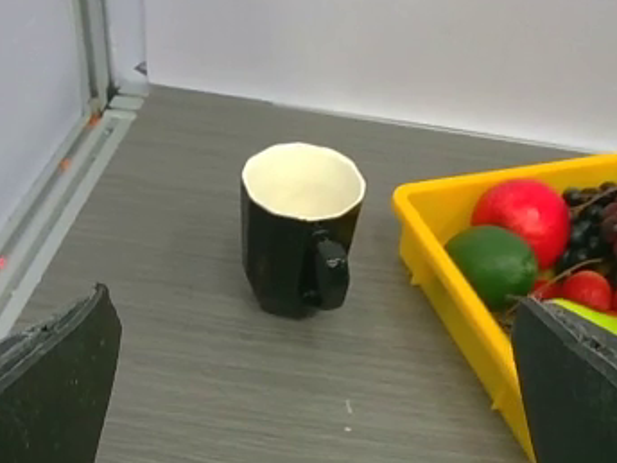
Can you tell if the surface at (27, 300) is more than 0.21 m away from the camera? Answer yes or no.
yes
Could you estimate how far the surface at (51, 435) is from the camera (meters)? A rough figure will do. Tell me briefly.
Depth: 0.11 m.
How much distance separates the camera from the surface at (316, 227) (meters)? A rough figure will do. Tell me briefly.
The surface at (316, 227) sits about 0.45 m away.
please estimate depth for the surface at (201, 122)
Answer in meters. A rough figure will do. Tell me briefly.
About 0.72 m from the camera.
